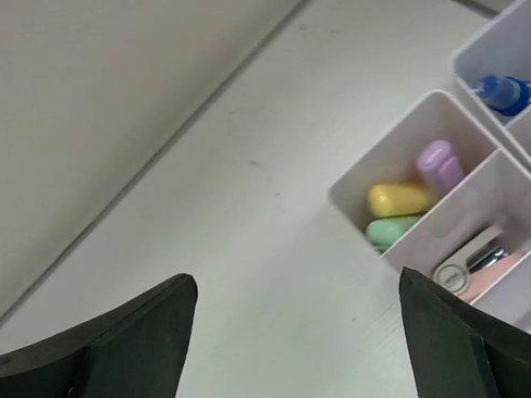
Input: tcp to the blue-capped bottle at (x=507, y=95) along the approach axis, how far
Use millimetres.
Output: 141
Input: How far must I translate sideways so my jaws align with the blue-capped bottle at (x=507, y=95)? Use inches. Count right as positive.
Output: 4.8
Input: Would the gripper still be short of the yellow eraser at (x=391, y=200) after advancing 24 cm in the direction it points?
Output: No.
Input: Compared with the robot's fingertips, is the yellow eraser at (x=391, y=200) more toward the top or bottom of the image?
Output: Top.
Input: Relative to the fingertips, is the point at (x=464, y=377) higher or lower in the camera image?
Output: Lower.
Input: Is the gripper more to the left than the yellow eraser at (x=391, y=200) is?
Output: Yes.
